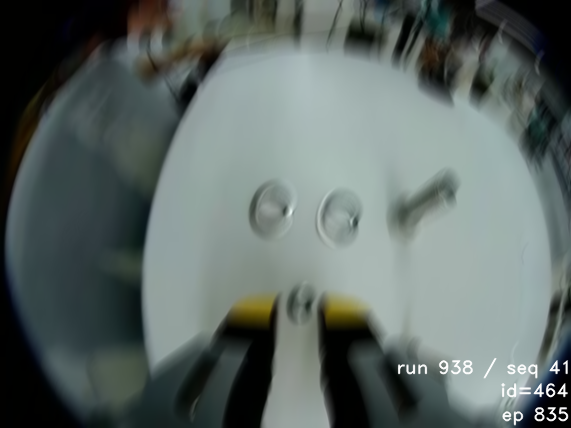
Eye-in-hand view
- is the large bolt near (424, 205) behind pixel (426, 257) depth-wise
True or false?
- False
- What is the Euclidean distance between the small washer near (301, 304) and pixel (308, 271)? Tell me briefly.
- About 0.026 meters apart.
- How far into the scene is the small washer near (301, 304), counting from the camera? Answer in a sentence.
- I'd say 0.129 meters.
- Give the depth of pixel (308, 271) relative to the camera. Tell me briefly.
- Approximately 0.137 meters.
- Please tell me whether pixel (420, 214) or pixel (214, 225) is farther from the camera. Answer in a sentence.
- Pixel (214, 225) is the more distant one.
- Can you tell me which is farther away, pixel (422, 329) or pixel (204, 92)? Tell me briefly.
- Looks like pixel (204, 92).
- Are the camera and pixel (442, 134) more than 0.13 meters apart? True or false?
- True
